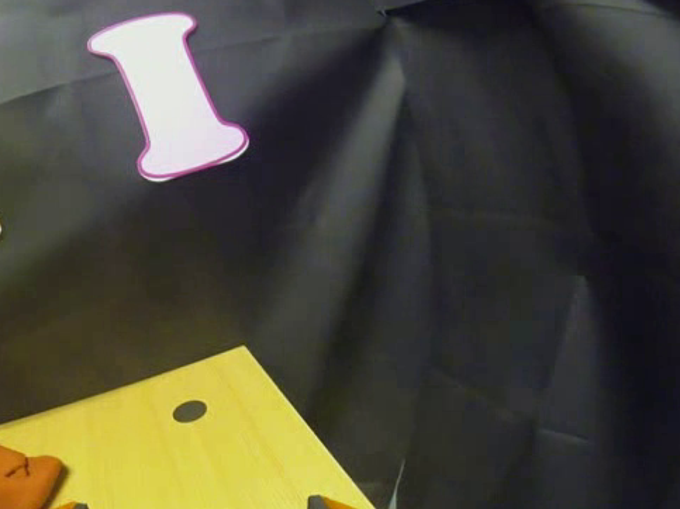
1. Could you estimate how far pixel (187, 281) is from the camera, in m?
0.690 m
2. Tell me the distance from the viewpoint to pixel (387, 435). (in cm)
95.9 cm
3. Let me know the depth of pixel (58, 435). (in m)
0.553 m
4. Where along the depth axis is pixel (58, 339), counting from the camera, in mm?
591 mm
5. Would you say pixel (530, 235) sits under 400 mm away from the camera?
no
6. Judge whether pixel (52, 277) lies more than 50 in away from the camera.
no
